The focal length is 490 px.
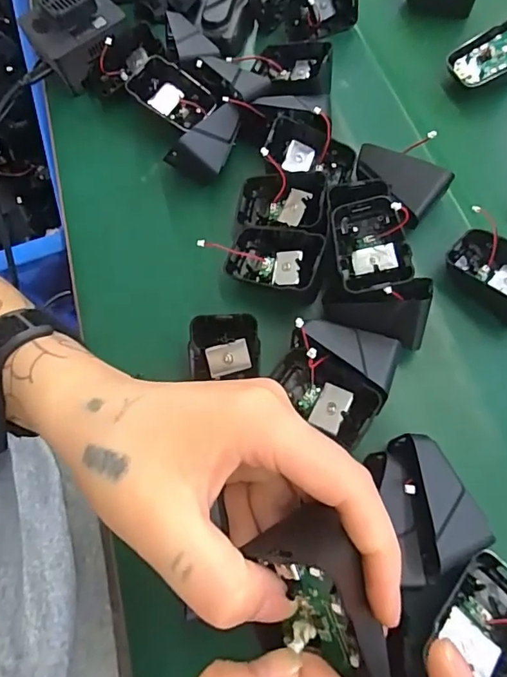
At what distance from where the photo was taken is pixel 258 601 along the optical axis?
0.173 m

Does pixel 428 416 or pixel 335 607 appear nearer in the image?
pixel 335 607

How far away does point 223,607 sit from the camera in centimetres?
16.7

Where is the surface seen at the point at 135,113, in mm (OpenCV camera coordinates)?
(-102, -196, 403)

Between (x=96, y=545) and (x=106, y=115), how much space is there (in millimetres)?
342

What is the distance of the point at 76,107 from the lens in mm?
427

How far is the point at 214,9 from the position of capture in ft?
1.356

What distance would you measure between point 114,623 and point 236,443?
241mm

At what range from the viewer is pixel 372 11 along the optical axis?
0.452m

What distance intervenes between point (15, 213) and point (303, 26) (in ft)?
1.118

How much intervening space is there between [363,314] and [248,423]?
0.155m

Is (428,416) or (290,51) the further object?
(290,51)

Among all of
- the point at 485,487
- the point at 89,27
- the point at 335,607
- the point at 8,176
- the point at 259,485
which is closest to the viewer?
the point at 335,607

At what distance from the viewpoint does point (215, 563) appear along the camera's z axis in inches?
6.69

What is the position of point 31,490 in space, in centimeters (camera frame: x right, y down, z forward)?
(-14.8, 9.8, 35.0)

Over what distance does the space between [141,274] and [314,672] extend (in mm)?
296

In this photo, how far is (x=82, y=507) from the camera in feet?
1.208

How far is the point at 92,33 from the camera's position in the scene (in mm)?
394

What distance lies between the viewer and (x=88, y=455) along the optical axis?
0.191 m

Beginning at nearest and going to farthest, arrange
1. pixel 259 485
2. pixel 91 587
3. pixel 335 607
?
pixel 335 607, pixel 259 485, pixel 91 587

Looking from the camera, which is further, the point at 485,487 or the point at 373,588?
the point at 485,487

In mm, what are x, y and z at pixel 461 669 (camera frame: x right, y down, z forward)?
(61, 95, 159)

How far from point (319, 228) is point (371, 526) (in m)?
0.207
